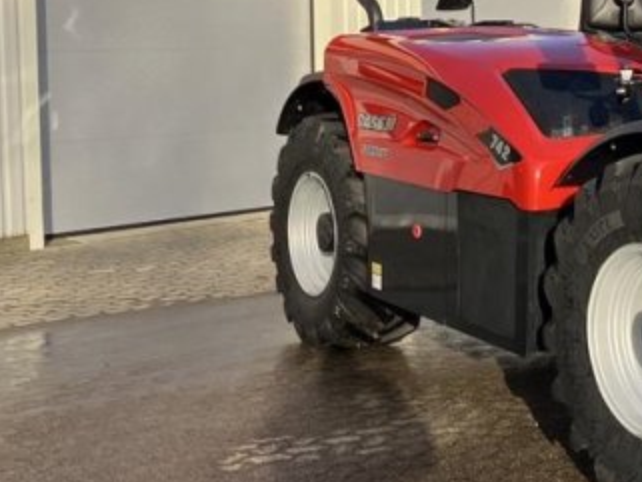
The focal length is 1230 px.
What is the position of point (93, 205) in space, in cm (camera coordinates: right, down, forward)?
(-191, -32, 1088)

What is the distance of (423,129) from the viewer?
5.56 meters

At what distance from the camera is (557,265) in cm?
438

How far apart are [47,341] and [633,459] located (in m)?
4.34

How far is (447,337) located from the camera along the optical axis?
7047 mm

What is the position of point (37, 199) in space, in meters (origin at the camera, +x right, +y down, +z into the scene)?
(-2.23, -0.35, 10.25)

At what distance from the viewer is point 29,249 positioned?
1030 cm

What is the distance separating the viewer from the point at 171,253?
10261mm

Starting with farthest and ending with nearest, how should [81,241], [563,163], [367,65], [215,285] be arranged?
[81,241]
[215,285]
[367,65]
[563,163]

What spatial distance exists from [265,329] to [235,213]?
14.6 ft

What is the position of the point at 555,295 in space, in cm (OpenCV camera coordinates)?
(83, 19, 433)

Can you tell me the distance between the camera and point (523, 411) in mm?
5456

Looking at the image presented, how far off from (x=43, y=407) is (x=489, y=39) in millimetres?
2696

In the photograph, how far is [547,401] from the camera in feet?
18.3

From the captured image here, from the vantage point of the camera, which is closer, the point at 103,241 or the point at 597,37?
the point at 597,37

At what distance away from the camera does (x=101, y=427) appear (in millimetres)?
5644

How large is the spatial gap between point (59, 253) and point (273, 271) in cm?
184

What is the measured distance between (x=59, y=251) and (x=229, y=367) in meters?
4.04

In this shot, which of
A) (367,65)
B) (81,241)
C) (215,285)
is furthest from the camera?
(81,241)

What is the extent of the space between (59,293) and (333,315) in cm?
292

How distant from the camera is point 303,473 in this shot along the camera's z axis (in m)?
4.84

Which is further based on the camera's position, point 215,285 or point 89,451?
point 215,285

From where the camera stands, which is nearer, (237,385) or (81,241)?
(237,385)
